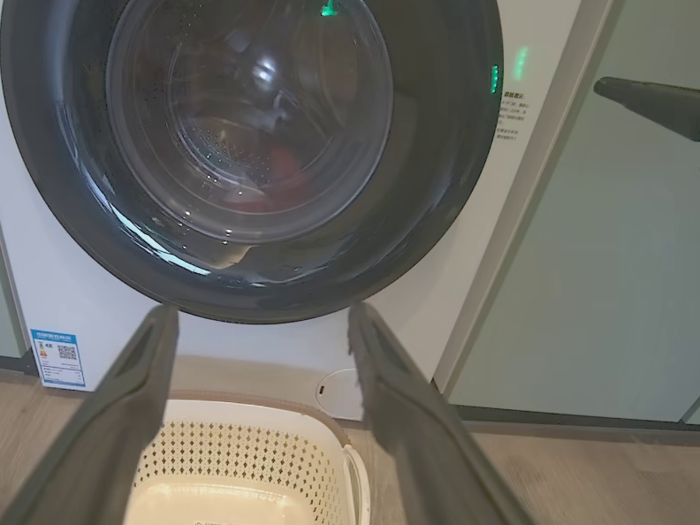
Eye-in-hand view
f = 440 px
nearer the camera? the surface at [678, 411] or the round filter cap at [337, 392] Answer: Between the surface at [678, 411] and the round filter cap at [337, 392], the one that comes first in depth is the round filter cap at [337, 392].
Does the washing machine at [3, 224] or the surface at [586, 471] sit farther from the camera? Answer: Checking the washing machine at [3, 224] against the surface at [586, 471], the farther from the camera turns out to be the surface at [586, 471].
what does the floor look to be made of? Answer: wood or wood-look planks
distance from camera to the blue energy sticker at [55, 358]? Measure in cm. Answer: Relative to the camera, the blue energy sticker at [55, 358] sits at a depth of 59.4 cm.
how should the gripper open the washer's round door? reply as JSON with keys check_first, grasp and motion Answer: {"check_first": "cycle finished and door unlocked", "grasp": "door rim at the handle side", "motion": "pull gently and follow the hinge arc"}
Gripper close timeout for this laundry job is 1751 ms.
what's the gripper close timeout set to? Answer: The gripper close timeout is 1751 ms.
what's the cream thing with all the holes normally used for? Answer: It's a basket, normally used for holding or carrying laundry.
